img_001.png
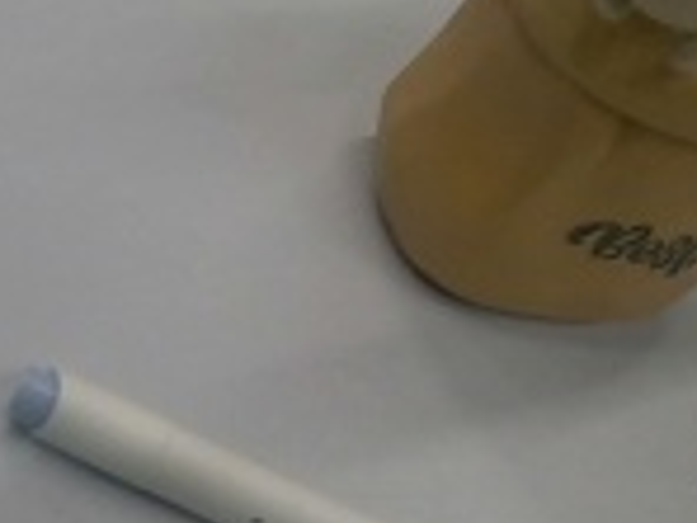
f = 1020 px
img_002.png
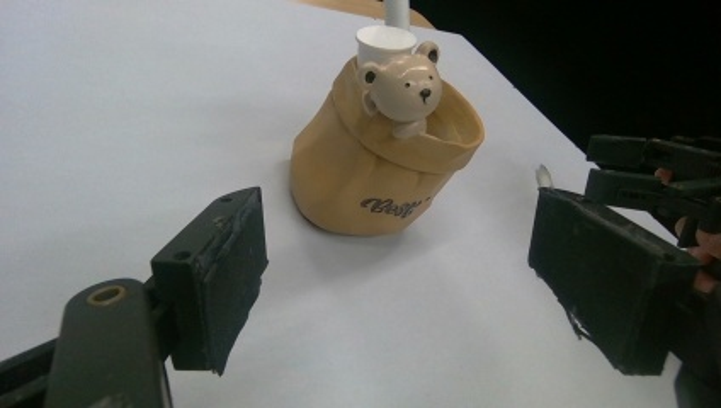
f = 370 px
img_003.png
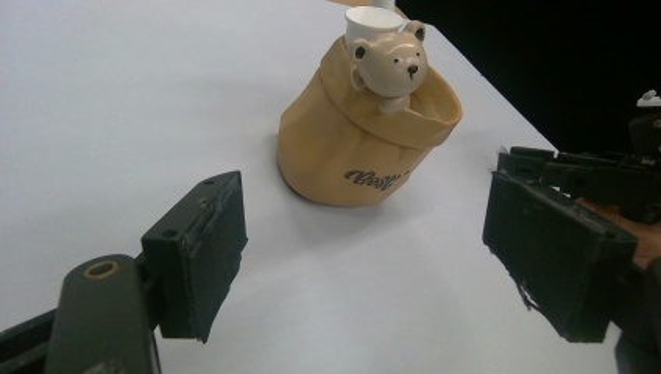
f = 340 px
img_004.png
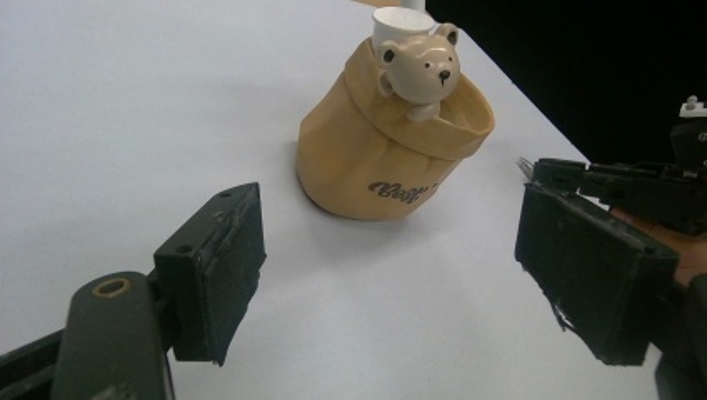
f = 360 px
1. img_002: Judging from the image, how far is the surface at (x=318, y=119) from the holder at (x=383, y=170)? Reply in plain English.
A string stretched from the surface at (x=318, y=119) to the holder at (x=383, y=170) would measure 4.7 centimeters.
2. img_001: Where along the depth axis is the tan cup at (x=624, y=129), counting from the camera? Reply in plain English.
Judging by eye, the tan cup at (x=624, y=129) is 20.4 centimeters from the camera.
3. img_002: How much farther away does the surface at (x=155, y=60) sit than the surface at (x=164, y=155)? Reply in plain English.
The camera's distance to the surface at (x=155, y=60) is greater than its distance to the surface at (x=164, y=155) by 4.2 centimeters.
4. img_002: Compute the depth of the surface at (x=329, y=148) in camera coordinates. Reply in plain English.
The camera sees the surface at (x=329, y=148) at a depth of 17.5 centimeters.
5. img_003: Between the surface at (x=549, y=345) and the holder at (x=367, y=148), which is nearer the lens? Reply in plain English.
Weighing the holder at (x=367, y=148) against the surface at (x=549, y=345) for camera distance, the nearer is the holder at (x=367, y=148).
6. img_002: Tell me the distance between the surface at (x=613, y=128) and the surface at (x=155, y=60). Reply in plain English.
The actual distance between the surface at (x=613, y=128) and the surface at (x=155, y=60) is close to 112.6 centimeters.
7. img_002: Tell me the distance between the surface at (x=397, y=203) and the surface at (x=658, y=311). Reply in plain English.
The surface at (x=658, y=311) lies at a distance from the surface at (x=397, y=203) of about 12.4 centimeters.
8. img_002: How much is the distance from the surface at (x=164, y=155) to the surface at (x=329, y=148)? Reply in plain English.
The surface at (x=164, y=155) and the surface at (x=329, y=148) are 8.4 centimeters apart.
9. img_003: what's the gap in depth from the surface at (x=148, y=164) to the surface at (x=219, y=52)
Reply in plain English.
The camera's distance to the surface at (x=219, y=52) is greater than its distance to the surface at (x=148, y=164) by 8.2 centimeters.
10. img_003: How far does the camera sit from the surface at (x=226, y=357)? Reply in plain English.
Seen from the camera, the surface at (x=226, y=357) lies at a depth of 12.8 centimeters.
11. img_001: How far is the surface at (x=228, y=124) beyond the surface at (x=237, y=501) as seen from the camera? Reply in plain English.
Depth-wise, the surface at (x=228, y=124) exceeds the surface at (x=237, y=501) by 7.4 centimeters.
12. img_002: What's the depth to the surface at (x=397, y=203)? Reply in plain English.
The surface at (x=397, y=203) appears at a camera distance of 18.4 centimeters.
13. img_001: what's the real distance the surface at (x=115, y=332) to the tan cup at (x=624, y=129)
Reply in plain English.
Straight-line distance, the surface at (x=115, y=332) to the tan cup at (x=624, y=129): 10.3 centimeters.
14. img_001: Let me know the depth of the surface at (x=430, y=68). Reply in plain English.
The range from the camera to the surface at (x=430, y=68) is 23.7 centimeters.
